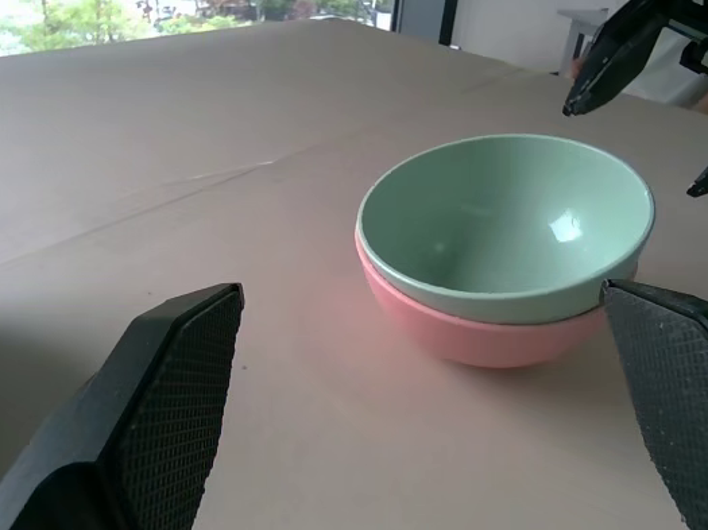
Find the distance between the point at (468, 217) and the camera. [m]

0.306

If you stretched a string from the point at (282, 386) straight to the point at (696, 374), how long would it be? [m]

0.184

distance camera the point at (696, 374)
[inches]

2.9

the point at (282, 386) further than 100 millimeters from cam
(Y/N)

Y

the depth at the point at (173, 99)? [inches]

21.4

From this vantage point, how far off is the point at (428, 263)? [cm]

30.0

